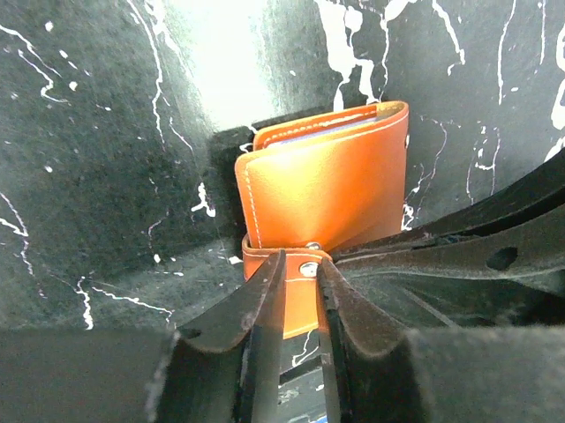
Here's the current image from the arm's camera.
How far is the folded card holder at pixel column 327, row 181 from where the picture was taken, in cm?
~15.3 cm.

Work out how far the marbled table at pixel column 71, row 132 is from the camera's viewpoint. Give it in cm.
~12.9 cm.

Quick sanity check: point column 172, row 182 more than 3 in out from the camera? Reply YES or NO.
YES.

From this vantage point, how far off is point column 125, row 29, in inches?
~4.7 in.

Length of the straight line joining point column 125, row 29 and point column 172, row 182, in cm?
~5.4 cm.

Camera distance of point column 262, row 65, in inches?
~5.5 in.

